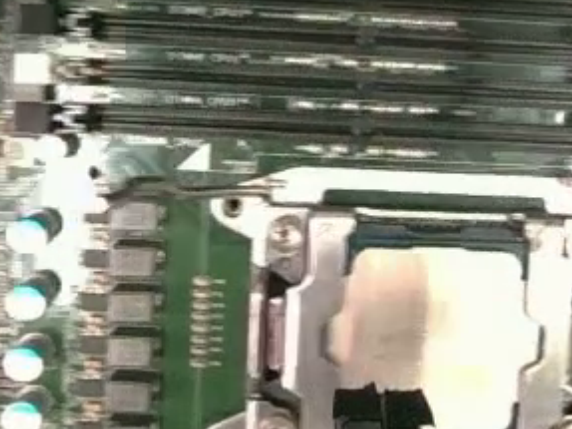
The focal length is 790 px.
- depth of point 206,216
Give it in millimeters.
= 188
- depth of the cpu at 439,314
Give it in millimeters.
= 183
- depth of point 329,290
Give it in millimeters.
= 184
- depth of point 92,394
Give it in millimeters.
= 194
